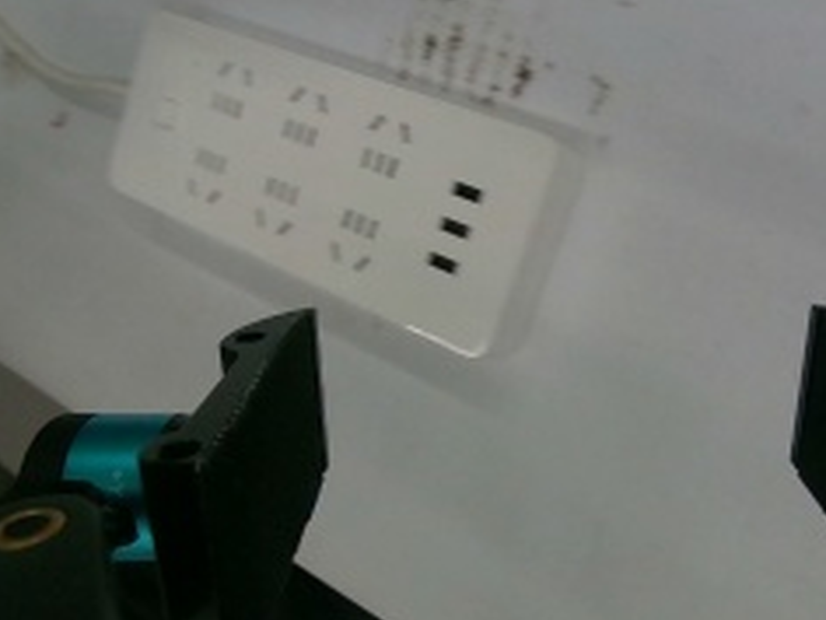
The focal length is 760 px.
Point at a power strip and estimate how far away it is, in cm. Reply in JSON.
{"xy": [372, 187], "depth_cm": 29.7}
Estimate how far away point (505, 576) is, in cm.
30.7
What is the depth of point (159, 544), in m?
0.070
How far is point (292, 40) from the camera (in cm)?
34.6
